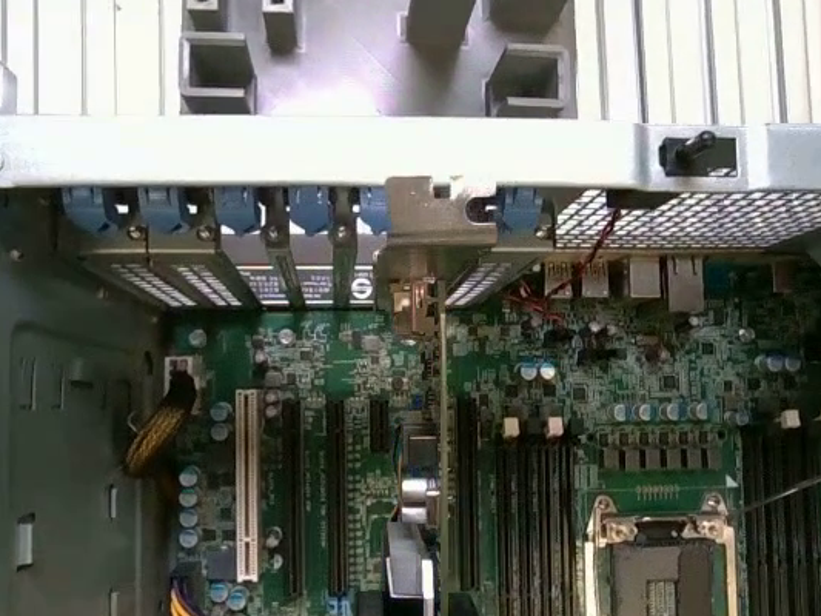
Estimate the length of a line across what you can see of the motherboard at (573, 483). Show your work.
Actual span ~ 29.4 cm
Edge pixels: (180, 483), (792, 483)
Apparent span = 792 - 180 = 612 px
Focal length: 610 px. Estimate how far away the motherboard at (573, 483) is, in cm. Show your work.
Depth = focal length * actual span / apparent span = 610 * 29.4 / 612 = 29.3 cm
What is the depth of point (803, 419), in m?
0.293
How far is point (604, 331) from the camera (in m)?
0.291
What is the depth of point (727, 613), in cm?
29.2
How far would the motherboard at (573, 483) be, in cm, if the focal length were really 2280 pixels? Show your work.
Depth = focal length * actual span / apparent span = 2280 * 29.4 / 612 = 109.5 cm
